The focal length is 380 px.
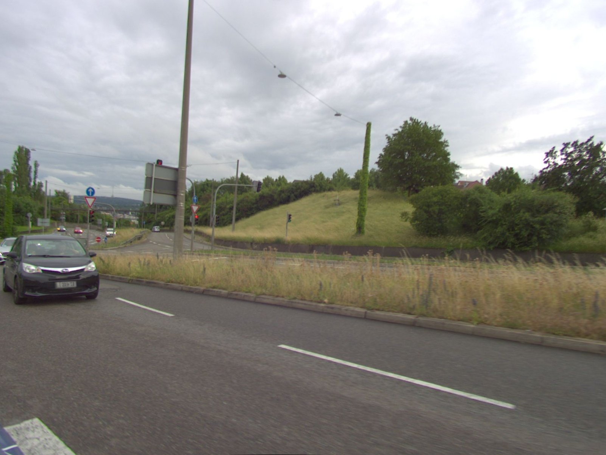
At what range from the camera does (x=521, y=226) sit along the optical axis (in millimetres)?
26202

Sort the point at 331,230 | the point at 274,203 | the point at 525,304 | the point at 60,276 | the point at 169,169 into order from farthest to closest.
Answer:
the point at 274,203 > the point at 331,230 > the point at 169,169 > the point at 60,276 > the point at 525,304

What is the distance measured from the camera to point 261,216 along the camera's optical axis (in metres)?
63.3

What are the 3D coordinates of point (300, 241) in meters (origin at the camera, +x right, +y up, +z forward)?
(-0.26, -1.34, 37.05)

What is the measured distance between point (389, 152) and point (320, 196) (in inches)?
675

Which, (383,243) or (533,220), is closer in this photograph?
(533,220)

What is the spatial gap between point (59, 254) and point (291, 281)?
267 inches

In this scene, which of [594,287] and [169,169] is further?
[169,169]

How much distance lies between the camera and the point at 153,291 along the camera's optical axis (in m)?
11.5

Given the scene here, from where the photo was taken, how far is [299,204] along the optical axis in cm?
6132

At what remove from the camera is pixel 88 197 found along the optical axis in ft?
76.7

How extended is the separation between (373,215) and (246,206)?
113 ft

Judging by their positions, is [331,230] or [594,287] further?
[331,230]

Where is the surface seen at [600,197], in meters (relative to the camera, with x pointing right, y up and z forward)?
(38.43, 3.81, 51.54)

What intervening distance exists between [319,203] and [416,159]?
15684 millimetres

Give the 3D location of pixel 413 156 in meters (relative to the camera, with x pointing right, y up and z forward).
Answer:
(13.40, 8.49, 47.23)

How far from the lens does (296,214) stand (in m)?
53.4

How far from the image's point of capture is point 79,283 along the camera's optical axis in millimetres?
9209

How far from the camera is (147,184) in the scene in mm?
14338

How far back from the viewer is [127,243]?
4196 cm

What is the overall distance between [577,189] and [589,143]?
7.99 metres

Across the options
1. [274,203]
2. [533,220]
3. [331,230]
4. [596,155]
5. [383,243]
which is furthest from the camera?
[274,203]

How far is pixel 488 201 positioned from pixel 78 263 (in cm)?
2805
